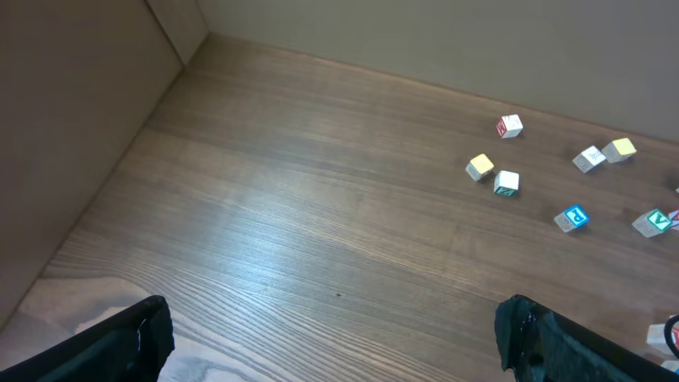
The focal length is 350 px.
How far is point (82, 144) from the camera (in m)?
0.574
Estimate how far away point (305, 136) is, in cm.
66.9
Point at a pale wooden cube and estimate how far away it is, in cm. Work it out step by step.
Pixel: (505, 189)
Edges: (505, 196), (508, 170)
Span in pixels = √((508 - 505)² + (196 - 170)²) = 26 px
Actual span ≈ 4.3 cm
Distance from the camera = focal length · actual span / span in pixels = 350 · 4.3 / 26 = 57.9 cm
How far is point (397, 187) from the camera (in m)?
0.613
